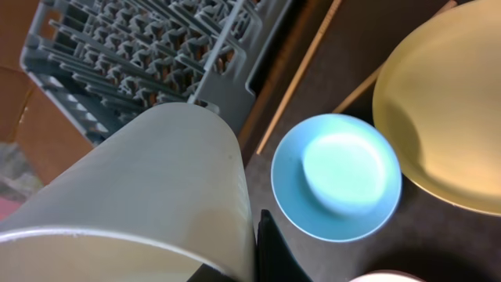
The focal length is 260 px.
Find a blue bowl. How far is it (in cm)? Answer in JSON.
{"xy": [337, 176], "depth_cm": 27.7}
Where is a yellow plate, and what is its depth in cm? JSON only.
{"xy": [437, 101], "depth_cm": 24.2}
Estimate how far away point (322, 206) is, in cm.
28.0
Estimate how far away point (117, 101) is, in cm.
37.6
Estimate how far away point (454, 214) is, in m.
0.227
